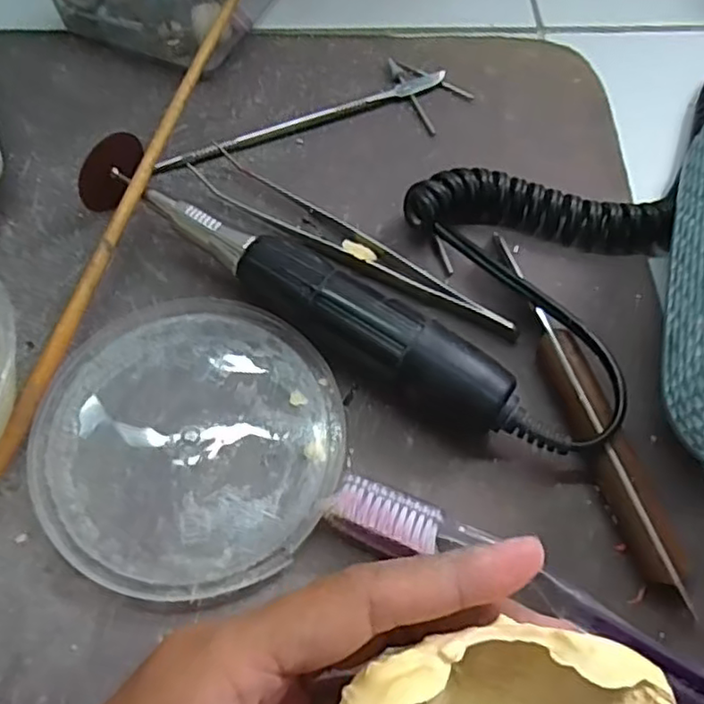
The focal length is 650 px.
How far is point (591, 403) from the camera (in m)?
0.225
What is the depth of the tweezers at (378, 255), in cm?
26.2
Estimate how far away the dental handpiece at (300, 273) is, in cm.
23.9
